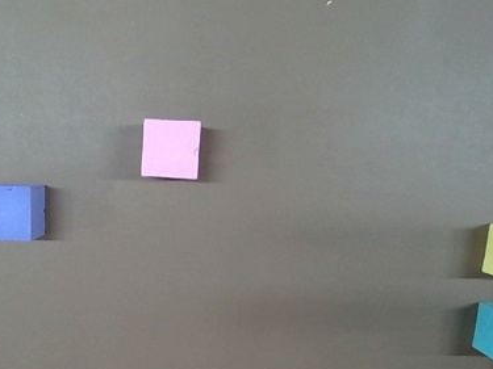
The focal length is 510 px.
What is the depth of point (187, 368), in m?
0.644
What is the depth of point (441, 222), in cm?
60.4
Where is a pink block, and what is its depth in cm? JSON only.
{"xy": [171, 141], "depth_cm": 53.2}
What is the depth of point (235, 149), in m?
0.592
